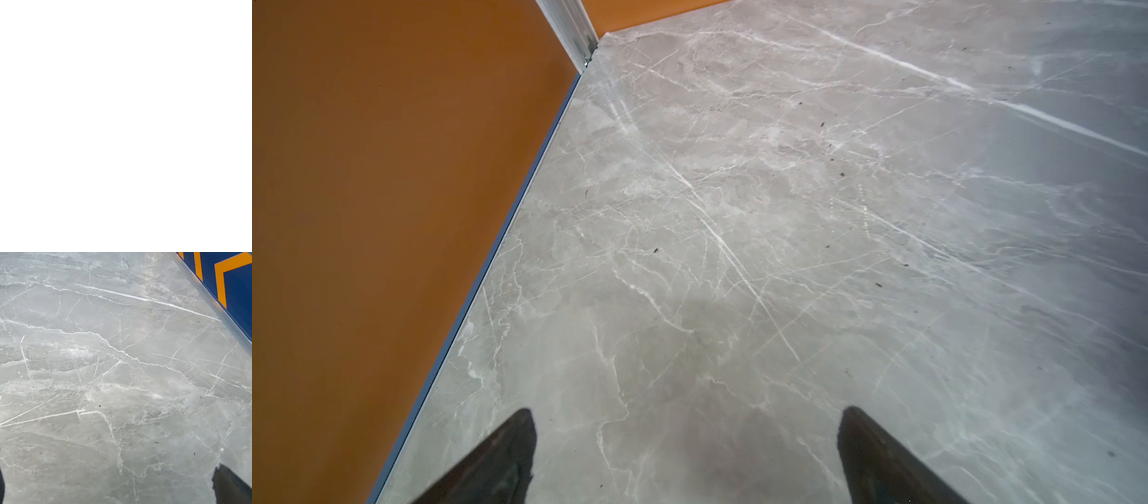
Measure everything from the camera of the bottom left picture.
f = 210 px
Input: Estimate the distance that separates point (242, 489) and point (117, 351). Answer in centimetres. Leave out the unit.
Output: 20.0
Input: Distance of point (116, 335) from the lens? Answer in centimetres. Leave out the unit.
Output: 27.8
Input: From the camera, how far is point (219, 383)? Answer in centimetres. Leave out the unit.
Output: 25.2
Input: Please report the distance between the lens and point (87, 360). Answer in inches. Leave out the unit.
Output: 10.0
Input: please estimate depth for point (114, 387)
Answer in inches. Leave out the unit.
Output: 9.4
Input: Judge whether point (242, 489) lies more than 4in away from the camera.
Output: No.
